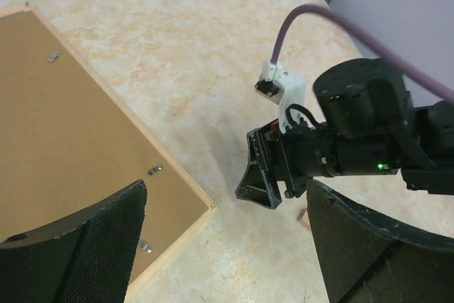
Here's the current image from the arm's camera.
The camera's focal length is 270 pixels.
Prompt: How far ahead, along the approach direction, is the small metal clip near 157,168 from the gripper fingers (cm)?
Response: Looking down the gripper's axis, the fingertips are behind the small metal clip near 157,168 by 15.4 centimetres.

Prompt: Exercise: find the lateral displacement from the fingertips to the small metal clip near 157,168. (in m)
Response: Measured sideways from the fingers, the position of the small metal clip near 157,168 is 0.099 metres left.

